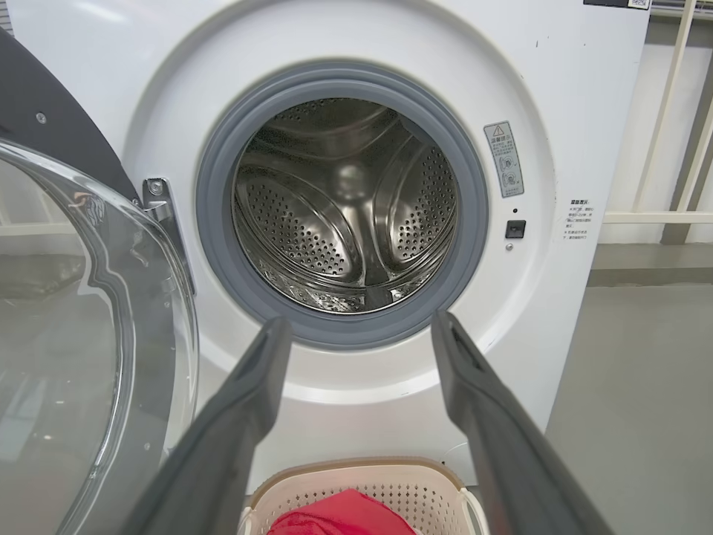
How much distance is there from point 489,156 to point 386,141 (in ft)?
0.97

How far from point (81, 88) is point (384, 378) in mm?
461

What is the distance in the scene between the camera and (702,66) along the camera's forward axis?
1019 millimetres

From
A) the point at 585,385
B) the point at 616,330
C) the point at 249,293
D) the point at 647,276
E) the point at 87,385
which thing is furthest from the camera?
the point at 647,276

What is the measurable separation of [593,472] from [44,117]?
84.4 cm

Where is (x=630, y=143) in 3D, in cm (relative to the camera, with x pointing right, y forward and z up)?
(92.0, 113.5, 41.8)

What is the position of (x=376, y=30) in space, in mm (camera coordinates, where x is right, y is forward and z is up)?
(19, 318, 216)

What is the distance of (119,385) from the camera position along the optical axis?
313 mm

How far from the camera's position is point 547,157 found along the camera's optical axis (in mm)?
357

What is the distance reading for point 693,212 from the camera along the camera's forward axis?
45.48 inches

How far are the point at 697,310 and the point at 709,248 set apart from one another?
13.27 inches

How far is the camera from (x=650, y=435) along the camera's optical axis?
654 mm

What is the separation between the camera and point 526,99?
333 mm

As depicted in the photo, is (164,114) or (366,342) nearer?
(164,114)

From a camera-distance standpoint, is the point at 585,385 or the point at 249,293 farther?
the point at 585,385

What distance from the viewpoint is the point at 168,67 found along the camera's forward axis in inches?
12.73

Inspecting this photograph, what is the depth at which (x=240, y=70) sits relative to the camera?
335 mm
